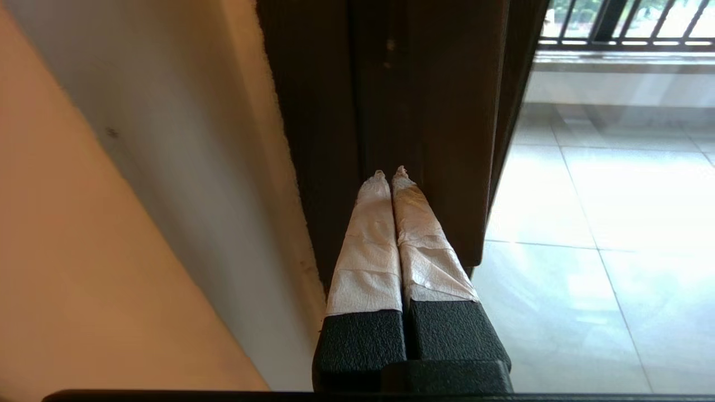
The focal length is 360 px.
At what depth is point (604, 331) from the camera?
106.5cm

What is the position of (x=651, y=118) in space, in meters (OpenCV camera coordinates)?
(1.268, -0.380, 1.576)

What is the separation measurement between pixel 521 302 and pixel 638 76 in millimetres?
1147

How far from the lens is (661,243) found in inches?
47.50

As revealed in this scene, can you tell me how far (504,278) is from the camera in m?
1.204

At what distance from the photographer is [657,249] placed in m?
1.192

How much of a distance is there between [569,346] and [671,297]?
1.158 feet

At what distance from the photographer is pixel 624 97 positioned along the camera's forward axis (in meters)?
1.595

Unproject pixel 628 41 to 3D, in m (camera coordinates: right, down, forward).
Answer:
(1.157, -0.709, 1.560)

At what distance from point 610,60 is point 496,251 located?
3.352ft

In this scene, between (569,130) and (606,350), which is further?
(569,130)

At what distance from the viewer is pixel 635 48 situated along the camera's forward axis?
1.565m

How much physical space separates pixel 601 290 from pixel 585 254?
133mm

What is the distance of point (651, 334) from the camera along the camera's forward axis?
1029 mm

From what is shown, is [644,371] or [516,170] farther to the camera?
[516,170]

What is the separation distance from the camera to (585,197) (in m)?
1.368

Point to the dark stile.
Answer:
(391, 100)
